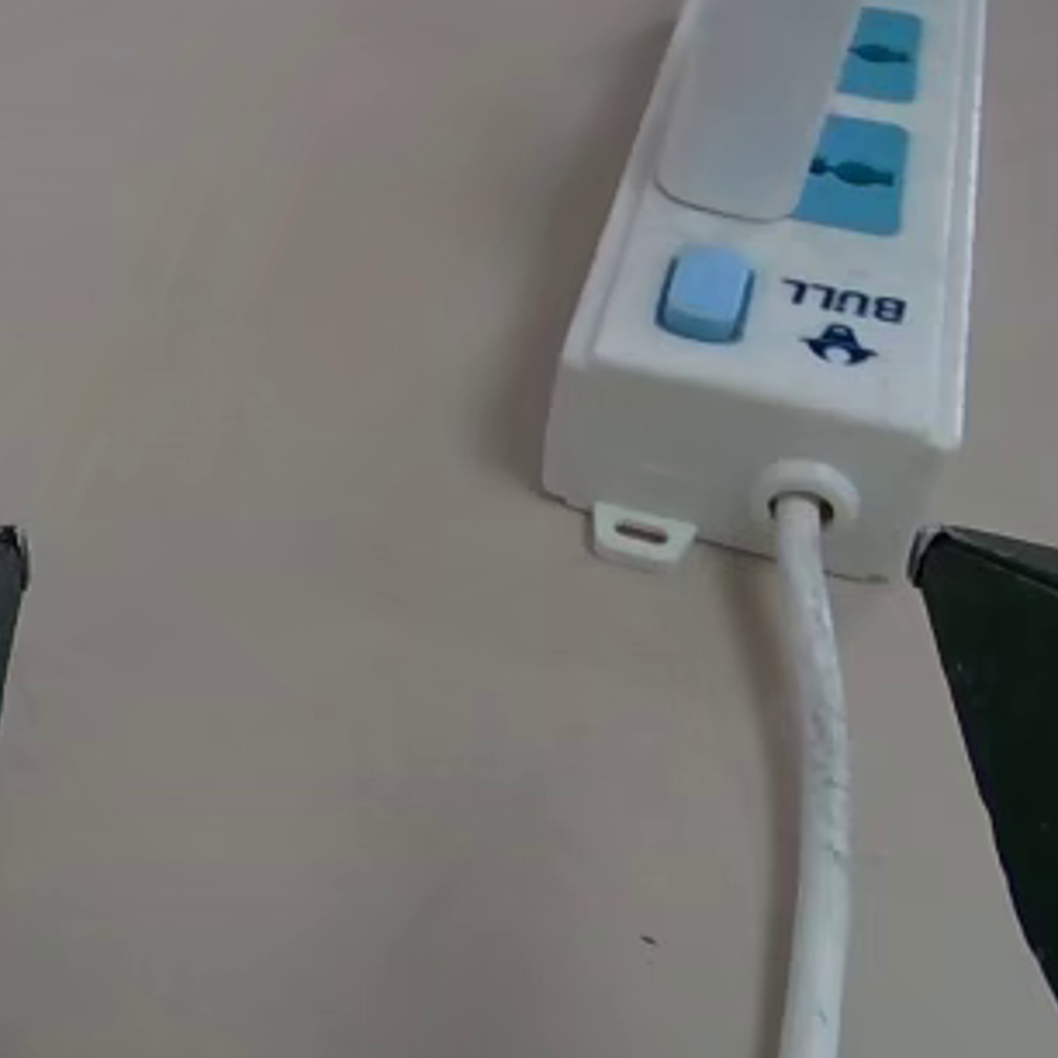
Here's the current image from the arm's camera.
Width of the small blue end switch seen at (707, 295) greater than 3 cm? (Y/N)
N
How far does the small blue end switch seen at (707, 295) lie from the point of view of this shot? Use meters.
The range from the camera to the small blue end switch seen at (707, 295) is 0.197 m.
